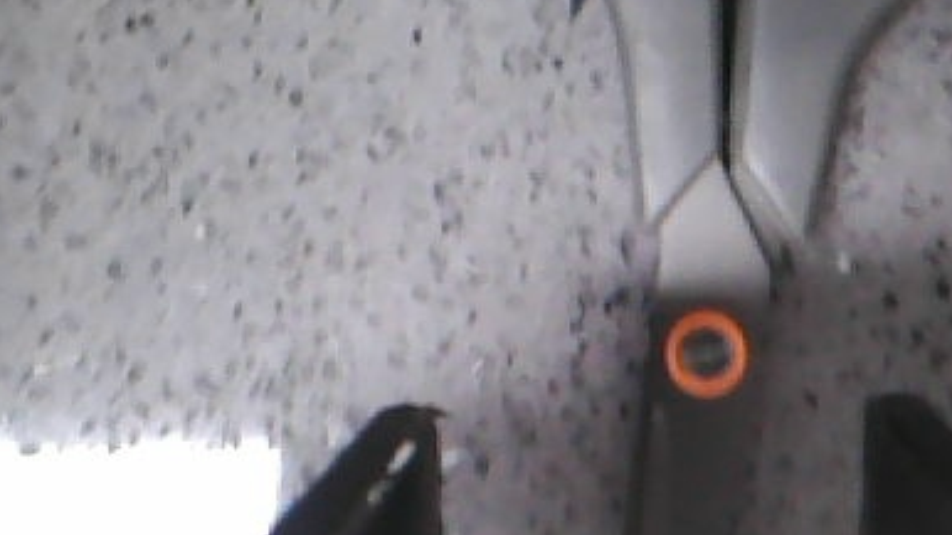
**how far should the hand go to the side and up or down to be in front of the scissors at (728, 146)
[mm]**
10 millimeters right / 17 millimeters up

**How far must the end effector move forward until its tips are level with the scissors at (728, 146)?
A: 50 millimeters B: 11 millimeters C: 23 millimeters D: 5 millimeters**
A: 50 millimeters

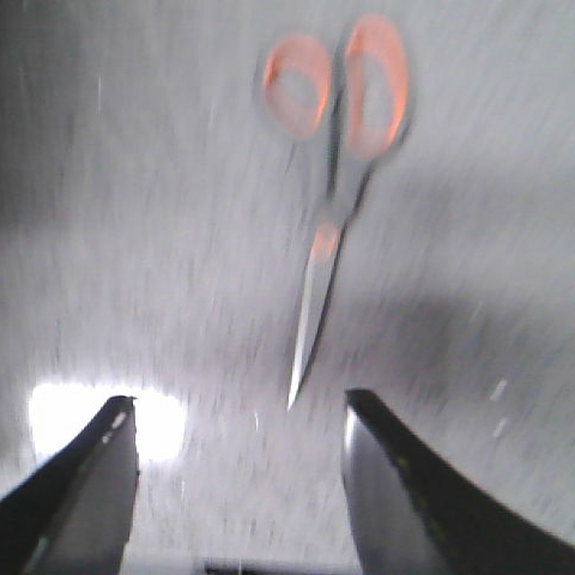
**how far should the hand go to the side and up or down to be in front of the scissors at (358, 143)
A: 61 millimeters left / 29 millimeters down B: 61 millimeters left / 29 millimeters up C: 61 millimeters right / 29 millimeters down D: 61 millimeters right / 29 millimeters up**
D: 61 millimeters right / 29 millimeters up

**How far must the end effector move forward until its tips are level with the scissors at (358, 143)?
A: 90 millimeters B: 135 millimeters C: 202 millimeters**
C: 202 millimeters

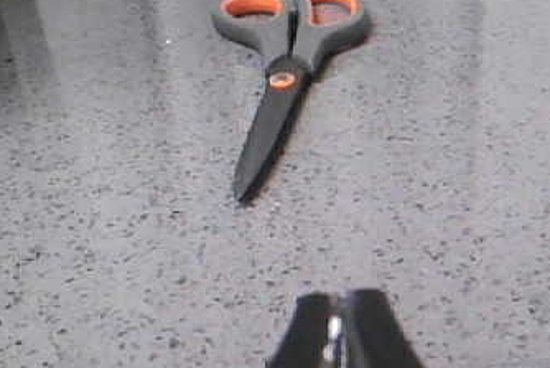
**How far must the end effector move forward until its tips are level with the scissors at (325, 23)?
A: 83 millimeters B: 198 millimeters C: 306 millimeters D: 128 millimeters**
C: 306 millimeters

